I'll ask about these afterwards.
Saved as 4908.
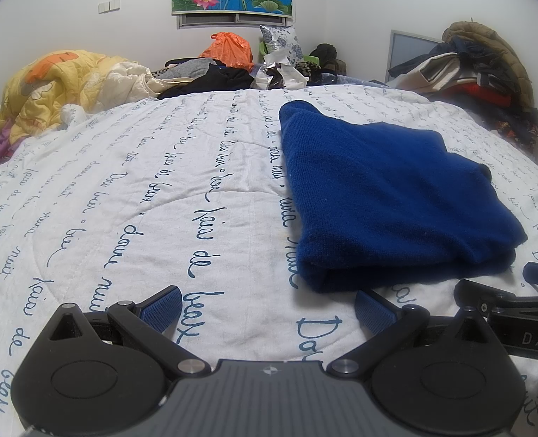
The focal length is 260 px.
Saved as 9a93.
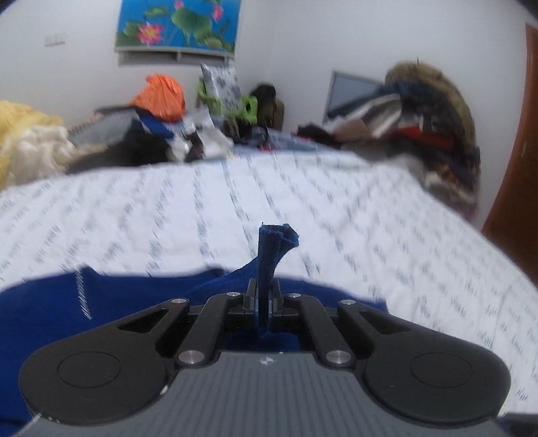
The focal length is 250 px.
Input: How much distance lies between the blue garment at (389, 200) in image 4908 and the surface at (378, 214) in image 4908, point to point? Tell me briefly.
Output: Roughly 2.5 centimeters.
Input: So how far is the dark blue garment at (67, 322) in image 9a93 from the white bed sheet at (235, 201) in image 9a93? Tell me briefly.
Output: About 32.3 centimeters apart.
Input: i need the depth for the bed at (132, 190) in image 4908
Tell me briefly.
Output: Somewhere near 24.5 centimeters.
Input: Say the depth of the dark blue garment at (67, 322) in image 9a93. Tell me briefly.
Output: Approximately 17.2 centimeters.
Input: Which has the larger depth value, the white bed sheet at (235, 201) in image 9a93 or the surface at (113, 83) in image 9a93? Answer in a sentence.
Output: The surface at (113, 83) in image 9a93 is further.
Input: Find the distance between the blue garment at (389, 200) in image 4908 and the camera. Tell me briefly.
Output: Roughly 17.9 centimeters from the viewpoint.
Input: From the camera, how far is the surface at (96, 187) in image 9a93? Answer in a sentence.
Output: The camera is 41.9 centimeters from the surface at (96, 187) in image 9a93.
